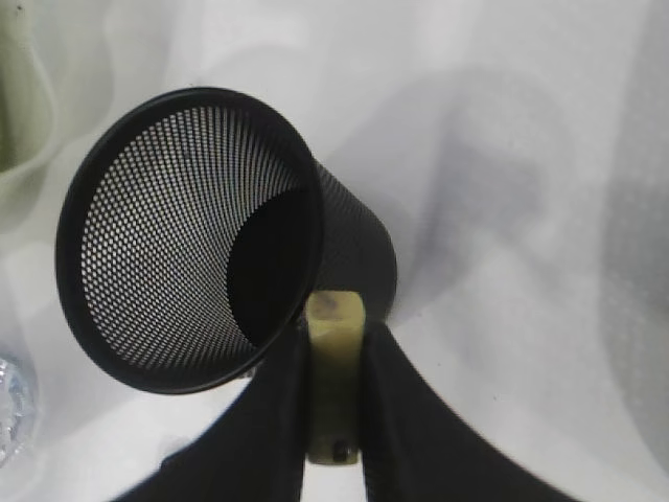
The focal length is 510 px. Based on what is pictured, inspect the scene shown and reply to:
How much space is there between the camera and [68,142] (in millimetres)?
276

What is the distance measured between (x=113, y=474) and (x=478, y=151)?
227 mm

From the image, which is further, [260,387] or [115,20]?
[115,20]

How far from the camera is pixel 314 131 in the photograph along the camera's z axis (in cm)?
25.0

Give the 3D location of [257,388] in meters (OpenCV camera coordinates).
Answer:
(-0.014, 0.027, 0.089)

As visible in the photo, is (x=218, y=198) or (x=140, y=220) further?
(x=218, y=198)

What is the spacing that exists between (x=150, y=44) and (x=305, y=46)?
86 mm

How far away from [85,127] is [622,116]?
26.2cm

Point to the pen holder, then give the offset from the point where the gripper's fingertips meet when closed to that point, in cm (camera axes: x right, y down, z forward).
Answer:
[199,236], offset (-5.2, -2.3, 7.9)

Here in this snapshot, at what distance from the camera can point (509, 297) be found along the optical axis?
0.720 ft

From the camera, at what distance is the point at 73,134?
10.87 inches

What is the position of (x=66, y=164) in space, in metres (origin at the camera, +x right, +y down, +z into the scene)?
(-0.144, -0.035, 0.275)

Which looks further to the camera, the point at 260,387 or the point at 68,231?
the point at 68,231

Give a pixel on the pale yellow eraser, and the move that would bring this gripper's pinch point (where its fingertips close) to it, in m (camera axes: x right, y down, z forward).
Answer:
[335, 388], offset (0.001, 0.007, -0.017)

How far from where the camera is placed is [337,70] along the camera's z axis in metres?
0.251

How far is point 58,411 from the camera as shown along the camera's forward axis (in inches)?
10.02

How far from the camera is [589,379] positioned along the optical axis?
0.209m

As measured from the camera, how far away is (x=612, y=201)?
21.7 centimetres

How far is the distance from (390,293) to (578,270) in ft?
0.258
